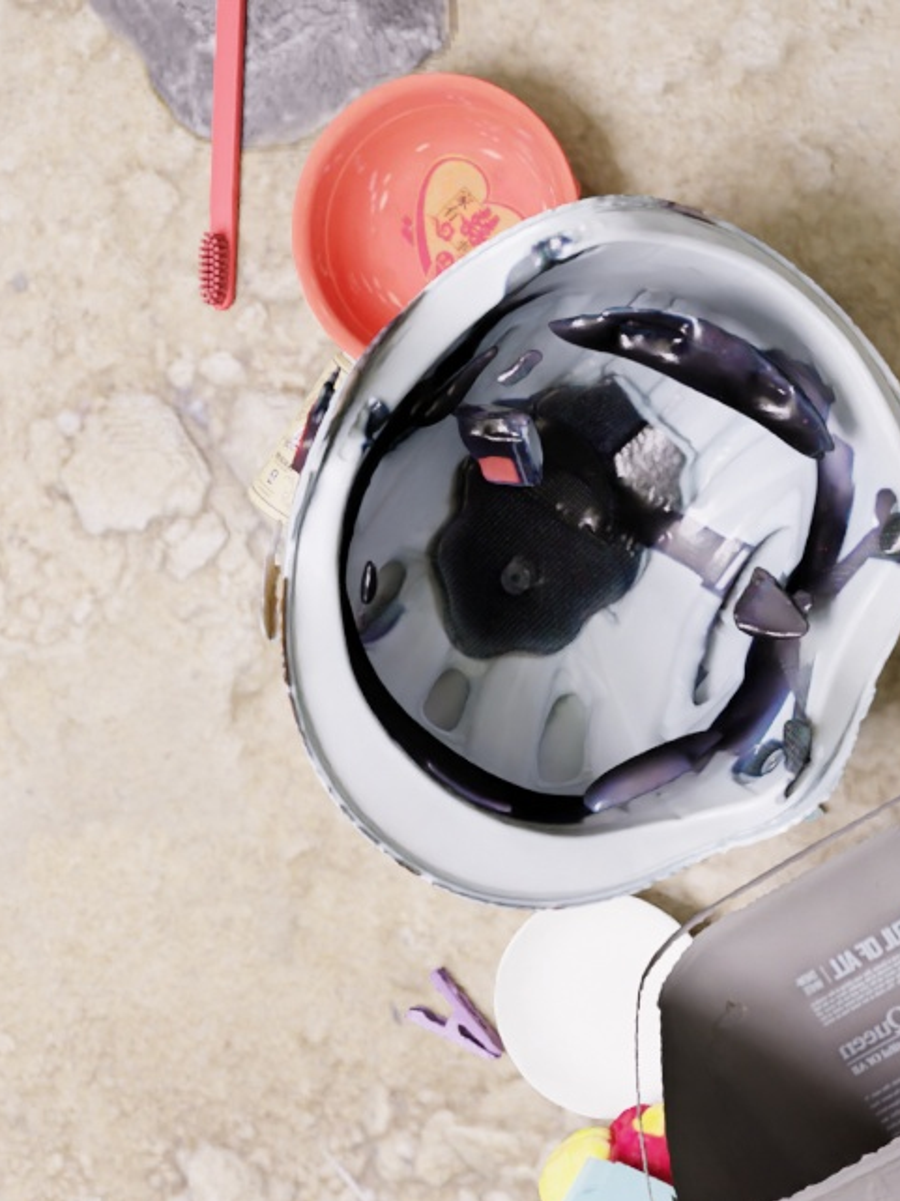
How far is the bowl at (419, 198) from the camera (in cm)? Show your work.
Edges: (302, 289), (541, 118)
True size: about 12.8 cm
Apparent size = sqrt((541 - 302)^2 + (289 - 118)^2) = 294 px
Focal length: about 1720 px
Distance = focal length * true size / apparent size = 1720 * 12.8 / 294 = 74.9 cm
